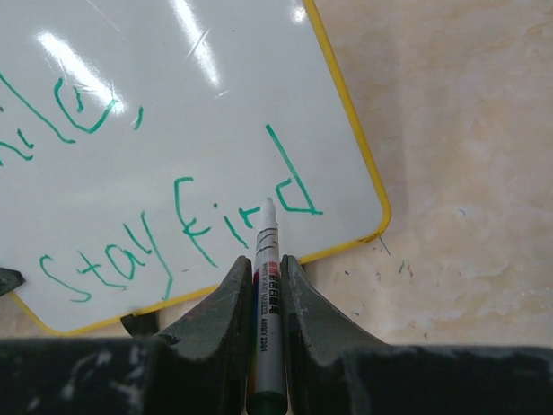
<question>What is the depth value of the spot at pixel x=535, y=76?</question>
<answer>0.327 metres, roughly.</answer>
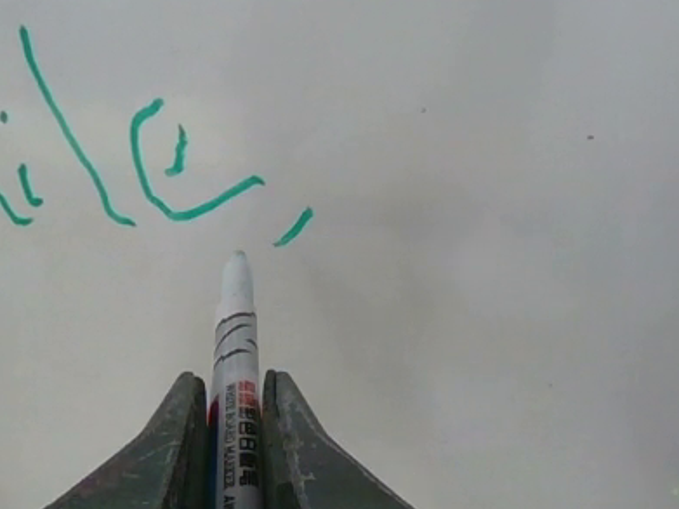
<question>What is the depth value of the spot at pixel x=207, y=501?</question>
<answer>0.104 metres, roughly.</answer>
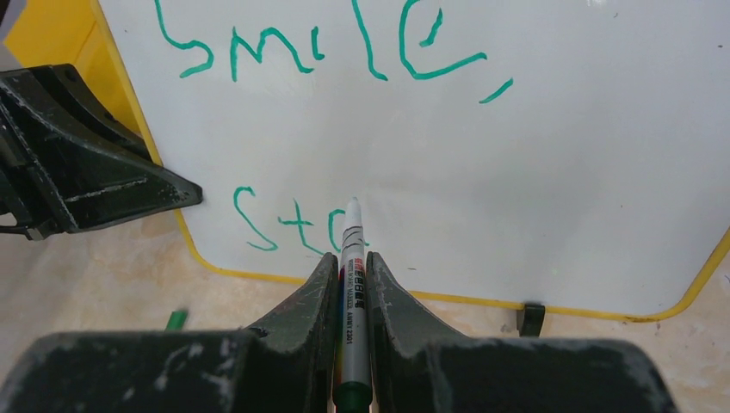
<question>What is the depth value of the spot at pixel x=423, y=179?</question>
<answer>0.214 metres, roughly.</answer>
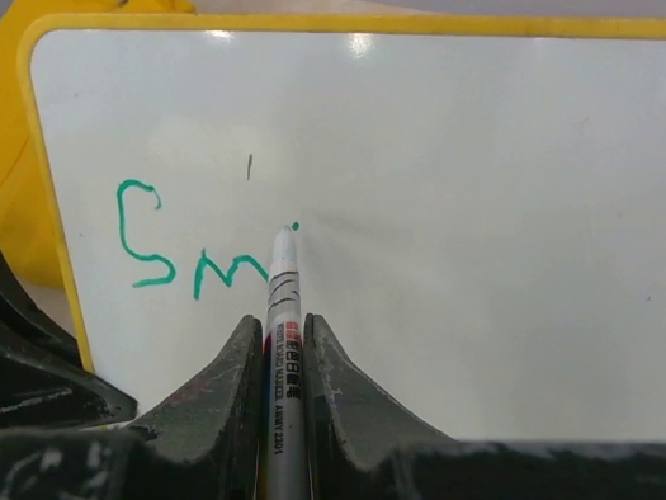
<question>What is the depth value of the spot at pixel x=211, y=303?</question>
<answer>0.254 metres, roughly.</answer>
